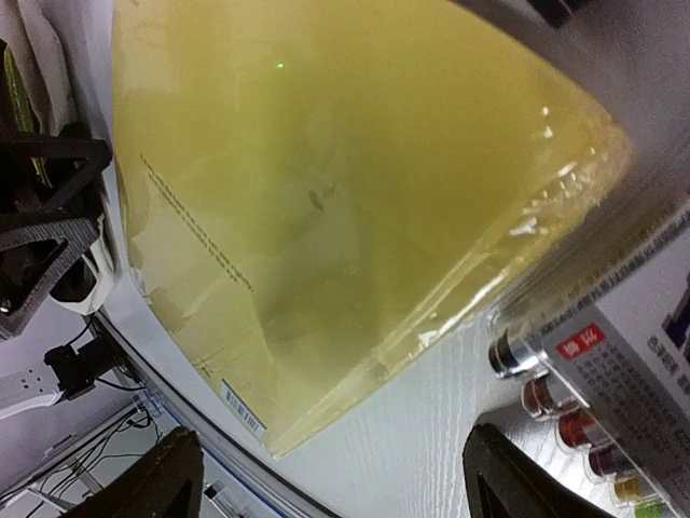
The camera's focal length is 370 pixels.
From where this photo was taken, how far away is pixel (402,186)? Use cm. 6.1 centimetres
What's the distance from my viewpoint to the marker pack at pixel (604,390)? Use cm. 4.9 centimetres
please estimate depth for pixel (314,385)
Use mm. 112 millimetres
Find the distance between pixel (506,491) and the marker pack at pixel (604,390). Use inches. 1.6 inches
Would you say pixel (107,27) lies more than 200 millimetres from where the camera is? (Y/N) N
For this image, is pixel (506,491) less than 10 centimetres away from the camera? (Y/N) Y
